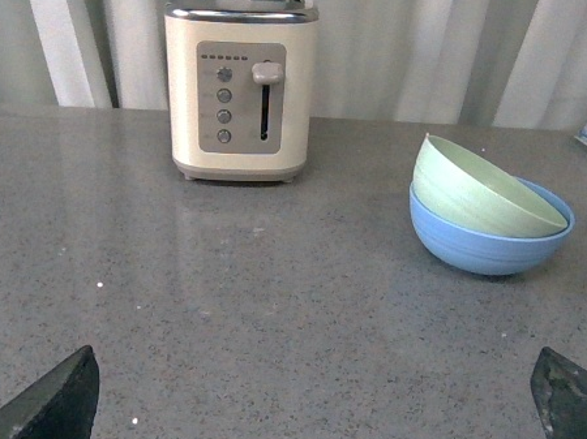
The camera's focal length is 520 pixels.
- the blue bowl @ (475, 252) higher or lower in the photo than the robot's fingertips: higher
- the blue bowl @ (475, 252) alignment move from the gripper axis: right: 16 centimetres; down: 13 centimetres
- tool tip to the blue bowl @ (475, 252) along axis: 28 centimetres
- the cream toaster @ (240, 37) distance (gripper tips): 45 centimetres
